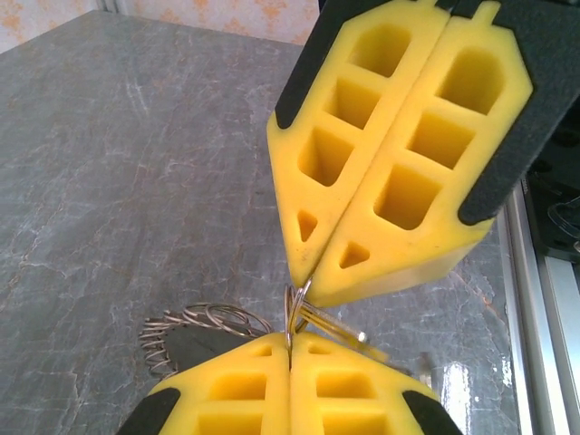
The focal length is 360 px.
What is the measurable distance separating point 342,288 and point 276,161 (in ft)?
0.101

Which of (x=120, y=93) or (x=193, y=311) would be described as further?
(x=120, y=93)

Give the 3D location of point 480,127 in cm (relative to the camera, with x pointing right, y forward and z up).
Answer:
(3.5, 6.4, 1.6)

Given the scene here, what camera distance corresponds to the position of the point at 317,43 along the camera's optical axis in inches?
3.05

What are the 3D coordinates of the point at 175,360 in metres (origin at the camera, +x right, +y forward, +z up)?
(-0.072, 0.233, -0.093)

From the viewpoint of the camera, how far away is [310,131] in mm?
76

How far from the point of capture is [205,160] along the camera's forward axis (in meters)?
0.385

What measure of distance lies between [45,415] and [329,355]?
22.9 centimetres

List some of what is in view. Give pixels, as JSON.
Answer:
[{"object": "slim metal key blade", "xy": [337, 324]}, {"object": "keyring", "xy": [298, 307]}]

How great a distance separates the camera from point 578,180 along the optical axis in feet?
1.102

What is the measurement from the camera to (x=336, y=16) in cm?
7.6

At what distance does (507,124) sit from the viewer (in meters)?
0.062

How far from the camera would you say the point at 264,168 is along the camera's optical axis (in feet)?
1.247

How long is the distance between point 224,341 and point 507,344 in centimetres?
20.6

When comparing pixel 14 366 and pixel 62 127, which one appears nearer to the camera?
pixel 14 366

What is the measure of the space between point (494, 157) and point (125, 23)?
2.415 feet

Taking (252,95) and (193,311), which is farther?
(252,95)

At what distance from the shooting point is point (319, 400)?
6.1 cm
